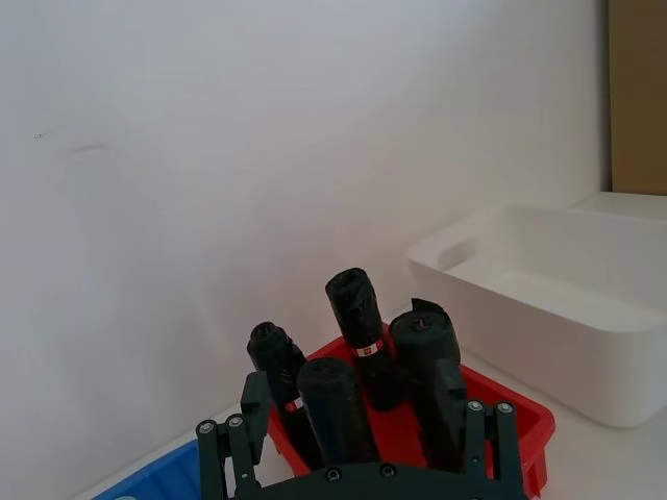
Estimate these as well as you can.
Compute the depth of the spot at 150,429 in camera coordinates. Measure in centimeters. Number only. 48.9
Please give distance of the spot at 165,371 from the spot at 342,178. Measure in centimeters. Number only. 32.6
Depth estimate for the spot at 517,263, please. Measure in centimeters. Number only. 61.1
